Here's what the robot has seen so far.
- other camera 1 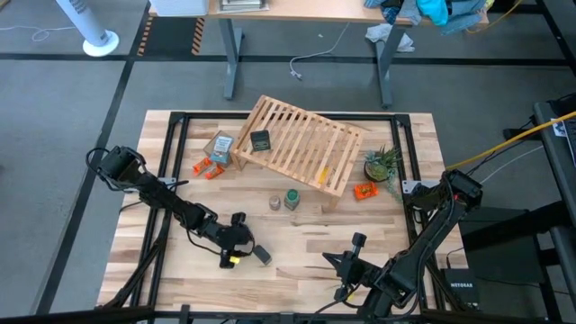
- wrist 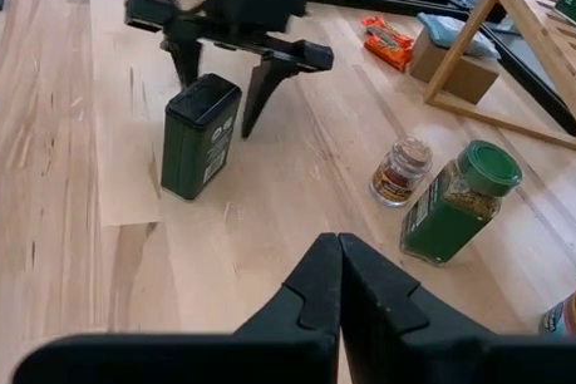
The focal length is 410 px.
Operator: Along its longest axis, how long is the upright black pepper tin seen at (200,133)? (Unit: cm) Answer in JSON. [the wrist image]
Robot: {"result_cm": 9.6}
